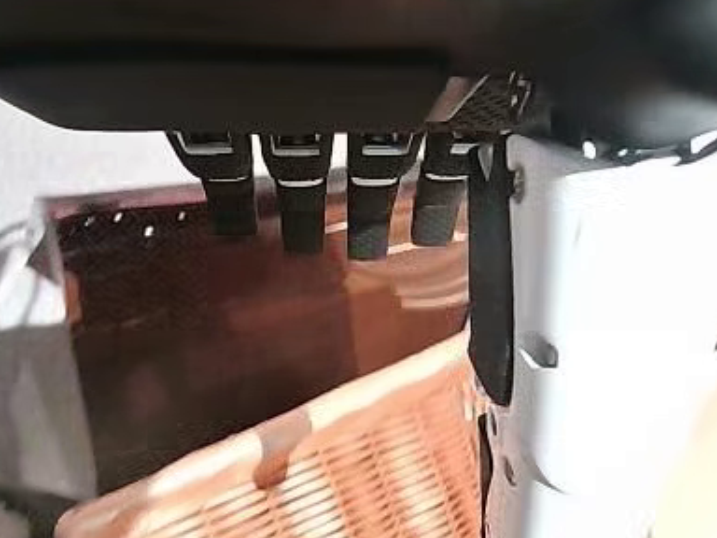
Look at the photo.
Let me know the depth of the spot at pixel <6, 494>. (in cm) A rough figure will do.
53
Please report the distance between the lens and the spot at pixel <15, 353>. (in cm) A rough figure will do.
56
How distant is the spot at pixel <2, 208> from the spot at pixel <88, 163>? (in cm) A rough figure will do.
9
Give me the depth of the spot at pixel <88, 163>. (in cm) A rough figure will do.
63
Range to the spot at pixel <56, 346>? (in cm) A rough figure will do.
57
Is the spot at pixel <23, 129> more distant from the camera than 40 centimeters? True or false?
True
